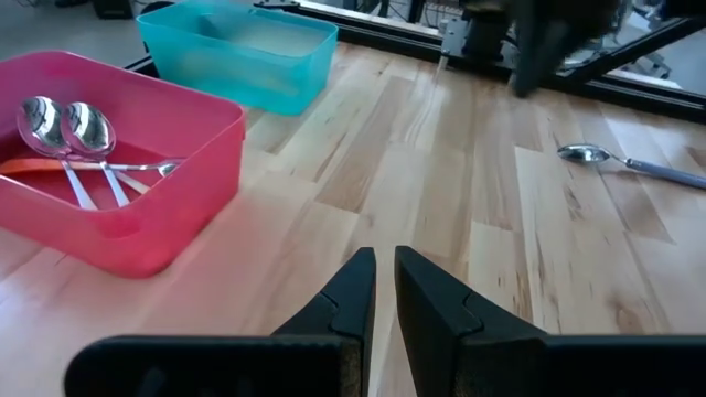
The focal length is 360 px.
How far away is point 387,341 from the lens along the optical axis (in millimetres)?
208

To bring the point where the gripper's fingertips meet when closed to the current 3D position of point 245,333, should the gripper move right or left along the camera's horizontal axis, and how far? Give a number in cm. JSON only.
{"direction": "left", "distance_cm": 7.2}

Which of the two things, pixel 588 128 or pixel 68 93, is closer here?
pixel 68 93

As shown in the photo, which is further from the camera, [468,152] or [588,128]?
[588,128]

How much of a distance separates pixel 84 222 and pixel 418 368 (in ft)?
0.573

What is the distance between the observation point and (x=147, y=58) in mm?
407

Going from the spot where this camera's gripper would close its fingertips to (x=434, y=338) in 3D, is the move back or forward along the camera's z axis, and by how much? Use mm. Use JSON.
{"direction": "back", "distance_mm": 39}

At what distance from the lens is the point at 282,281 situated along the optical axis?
0.751ft

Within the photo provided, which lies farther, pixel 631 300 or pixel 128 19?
pixel 128 19

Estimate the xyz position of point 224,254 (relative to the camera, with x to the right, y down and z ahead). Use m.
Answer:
(-0.087, 0.035, 0.238)

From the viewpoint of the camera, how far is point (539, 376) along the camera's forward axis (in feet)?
0.128

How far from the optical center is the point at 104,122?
0.935 feet

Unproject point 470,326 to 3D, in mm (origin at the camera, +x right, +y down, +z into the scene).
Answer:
(19, 21, 60)

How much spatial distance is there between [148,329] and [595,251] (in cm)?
32.3

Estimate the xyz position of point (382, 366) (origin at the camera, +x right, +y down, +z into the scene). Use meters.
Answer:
(0.015, 0.091, 0.197)

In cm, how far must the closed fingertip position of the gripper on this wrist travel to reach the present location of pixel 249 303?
13.4

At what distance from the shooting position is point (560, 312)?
0.240 meters

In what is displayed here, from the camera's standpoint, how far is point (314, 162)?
327 mm

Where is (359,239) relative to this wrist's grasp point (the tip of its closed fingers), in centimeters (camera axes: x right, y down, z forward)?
(-0.7, 0.9, 15.5)

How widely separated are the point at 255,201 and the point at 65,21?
3384 millimetres

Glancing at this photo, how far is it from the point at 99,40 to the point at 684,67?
4.784 metres

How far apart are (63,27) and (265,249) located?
330.9 cm

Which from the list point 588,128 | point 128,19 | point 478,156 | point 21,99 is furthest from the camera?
point 128,19

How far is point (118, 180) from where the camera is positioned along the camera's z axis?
10.65 inches

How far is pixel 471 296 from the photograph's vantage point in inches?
2.85

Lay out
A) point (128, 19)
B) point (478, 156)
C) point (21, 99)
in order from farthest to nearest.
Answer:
point (128, 19), point (478, 156), point (21, 99)

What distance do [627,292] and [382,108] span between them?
29.2 centimetres
